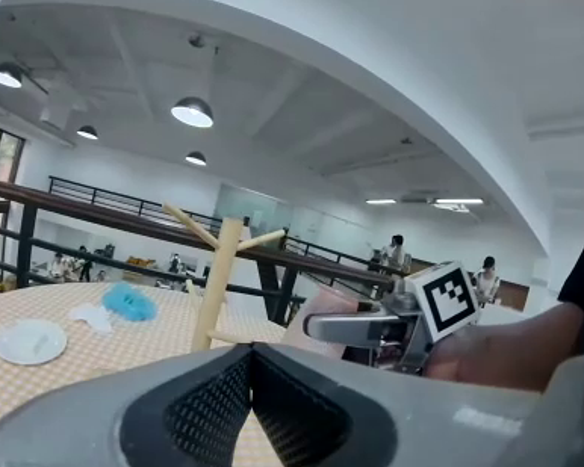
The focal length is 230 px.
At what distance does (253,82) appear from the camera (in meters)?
3.655

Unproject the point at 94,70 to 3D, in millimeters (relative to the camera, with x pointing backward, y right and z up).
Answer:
(-2958, -3829, 3382)

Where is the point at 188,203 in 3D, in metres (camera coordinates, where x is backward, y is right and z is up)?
(-6.090, -2.953, 0.882)

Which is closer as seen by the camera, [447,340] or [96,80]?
[447,340]

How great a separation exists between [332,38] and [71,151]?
23.481 ft

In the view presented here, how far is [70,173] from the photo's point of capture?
14.584 ft

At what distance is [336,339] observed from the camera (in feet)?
0.724

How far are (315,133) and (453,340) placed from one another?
5586 mm

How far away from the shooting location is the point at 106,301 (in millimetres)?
488

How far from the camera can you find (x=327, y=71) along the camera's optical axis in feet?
4.220

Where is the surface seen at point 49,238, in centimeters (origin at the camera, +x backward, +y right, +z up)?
(-437.6, -687.3, -14.5)

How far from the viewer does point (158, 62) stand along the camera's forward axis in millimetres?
3063

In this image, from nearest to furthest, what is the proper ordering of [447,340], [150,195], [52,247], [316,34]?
[447,340] < [52,247] < [316,34] < [150,195]

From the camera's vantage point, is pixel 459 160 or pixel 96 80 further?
pixel 96 80

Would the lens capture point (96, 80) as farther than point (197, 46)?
Yes

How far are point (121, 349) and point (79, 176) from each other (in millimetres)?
7129

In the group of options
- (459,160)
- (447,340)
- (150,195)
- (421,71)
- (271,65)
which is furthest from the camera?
(150,195)

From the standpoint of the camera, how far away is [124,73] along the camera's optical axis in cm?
319.1

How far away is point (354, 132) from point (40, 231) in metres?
8.775

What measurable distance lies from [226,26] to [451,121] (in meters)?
1.749

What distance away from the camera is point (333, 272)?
4.162ft

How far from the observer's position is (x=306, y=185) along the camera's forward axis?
7068 millimetres

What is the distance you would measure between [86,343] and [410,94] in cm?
199.0
